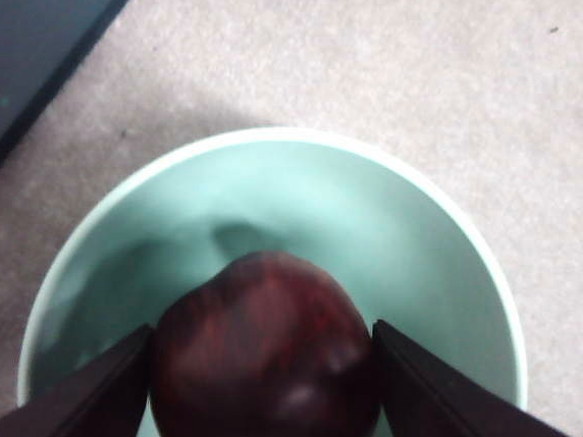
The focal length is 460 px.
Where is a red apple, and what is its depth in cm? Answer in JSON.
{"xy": [262, 369], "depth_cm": 9.6}
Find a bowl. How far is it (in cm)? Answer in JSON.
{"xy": [316, 196], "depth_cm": 15.1}
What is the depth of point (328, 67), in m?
0.182
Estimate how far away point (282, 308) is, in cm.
10.4
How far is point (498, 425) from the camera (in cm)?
7.5
